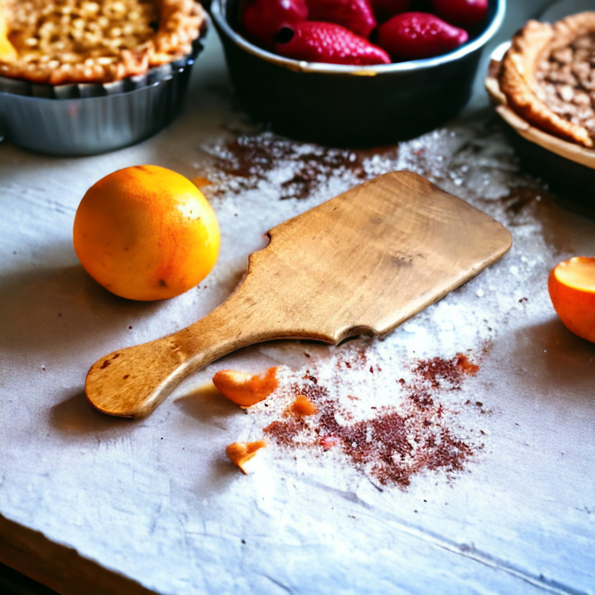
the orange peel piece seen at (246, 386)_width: 16 millimeters.
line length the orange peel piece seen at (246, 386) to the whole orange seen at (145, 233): 90 millimeters.
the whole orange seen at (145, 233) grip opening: 74 millimeters.
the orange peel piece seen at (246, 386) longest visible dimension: 31 millimeters.
